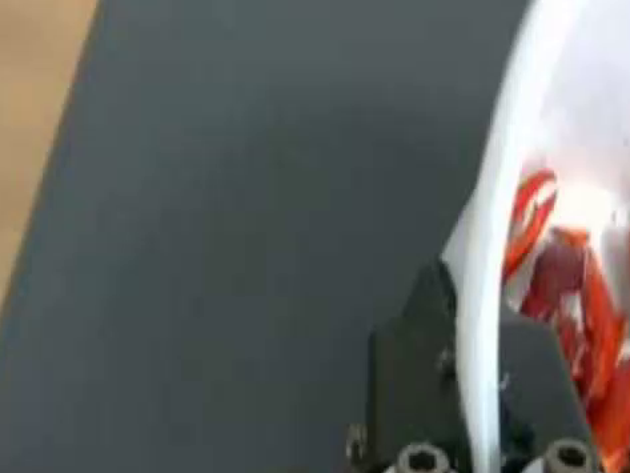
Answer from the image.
### Let me check the distance from the surface at (x=95, y=255) to the surface at (x=629, y=227). Answer in cm.
Roughly 18.0 centimetres.

### Nearer to camera: the surface at (x=216, y=64), or the surface at (x=525, y=267)?
The surface at (x=525, y=267).

### So how far is the surface at (x=293, y=241) from the surface at (x=525, y=267)? Answer in cm.
Roughly 8.0 centimetres.

### How far into the scene is the surface at (x=629, y=227), counting from the camera? Answer in cm.
Roughly 21.9 centimetres.

### How far is the surface at (x=129, y=435) from me, looking through this camera? Answer in cm.
Roughly 19.6 centimetres.

